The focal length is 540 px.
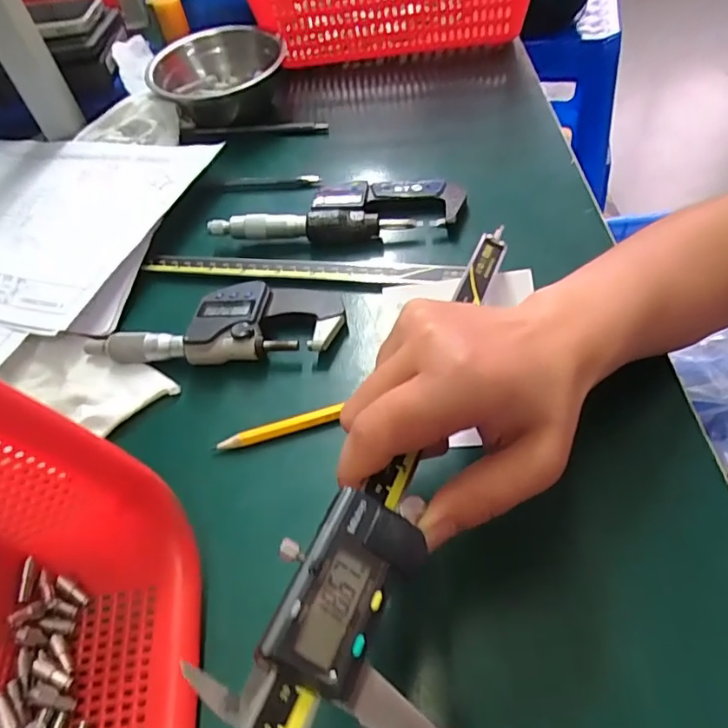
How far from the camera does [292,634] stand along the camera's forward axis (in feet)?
0.507

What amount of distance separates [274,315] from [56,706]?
0.713ft

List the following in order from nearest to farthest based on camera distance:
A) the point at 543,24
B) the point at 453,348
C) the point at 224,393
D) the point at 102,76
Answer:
the point at 453,348
the point at 224,393
the point at 102,76
the point at 543,24

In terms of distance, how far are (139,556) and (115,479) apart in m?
0.039

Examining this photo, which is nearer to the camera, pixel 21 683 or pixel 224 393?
pixel 21 683

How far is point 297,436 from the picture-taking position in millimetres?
296

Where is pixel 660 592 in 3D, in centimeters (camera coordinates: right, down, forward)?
(13.1, 10.1, 23.9)

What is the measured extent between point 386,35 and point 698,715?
1.825 feet

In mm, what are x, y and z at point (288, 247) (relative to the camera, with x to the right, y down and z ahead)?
(-55, -85, 396)

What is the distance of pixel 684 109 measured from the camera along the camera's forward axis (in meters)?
1.604

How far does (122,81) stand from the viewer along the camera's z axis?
0.501 meters

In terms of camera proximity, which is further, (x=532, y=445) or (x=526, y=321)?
(x=526, y=321)

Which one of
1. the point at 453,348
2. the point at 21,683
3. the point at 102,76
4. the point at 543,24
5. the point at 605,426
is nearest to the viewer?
the point at 453,348

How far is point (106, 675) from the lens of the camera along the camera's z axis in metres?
0.228

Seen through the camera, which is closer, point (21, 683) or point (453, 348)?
point (453, 348)

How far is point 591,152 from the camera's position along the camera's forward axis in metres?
1.320

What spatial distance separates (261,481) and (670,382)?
21.5 centimetres

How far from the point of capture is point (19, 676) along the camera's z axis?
0.220 meters

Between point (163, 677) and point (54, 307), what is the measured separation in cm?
23.9

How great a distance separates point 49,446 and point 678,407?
0.924ft

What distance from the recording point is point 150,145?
46.4cm

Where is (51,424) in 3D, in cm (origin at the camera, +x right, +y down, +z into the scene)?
(-11.7, 2.3, 20.3)

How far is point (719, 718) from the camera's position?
21.2 cm
